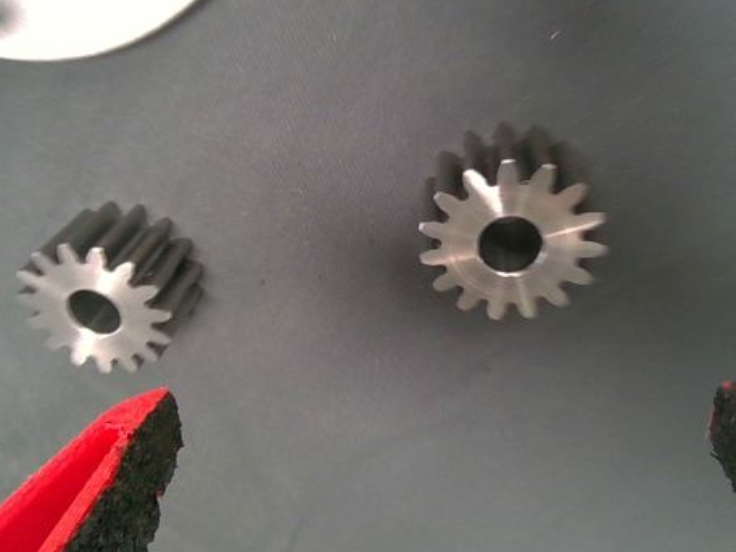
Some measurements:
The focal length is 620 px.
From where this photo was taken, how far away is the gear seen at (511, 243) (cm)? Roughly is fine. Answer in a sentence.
Relative to the camera, the gear seen at (511, 243) sits at a depth of 15 centimetres.
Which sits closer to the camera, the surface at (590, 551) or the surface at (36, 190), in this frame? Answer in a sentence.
Of the surface at (590, 551) and the surface at (36, 190), the lower depth value goes to the surface at (36, 190).
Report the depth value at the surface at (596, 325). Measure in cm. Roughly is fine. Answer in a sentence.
The camera is separated from the surface at (596, 325) by 18 centimetres.
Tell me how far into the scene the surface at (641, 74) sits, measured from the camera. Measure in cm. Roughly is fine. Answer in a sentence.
The range from the camera to the surface at (641, 74) is 14 centimetres.
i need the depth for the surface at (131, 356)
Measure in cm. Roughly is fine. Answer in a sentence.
The surface at (131, 356) lies at roughly 17 centimetres from the camera.
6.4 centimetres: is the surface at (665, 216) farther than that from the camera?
yes
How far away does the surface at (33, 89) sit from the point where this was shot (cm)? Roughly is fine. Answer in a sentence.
The picture puts the surface at (33, 89) at a depth of 16 centimetres.
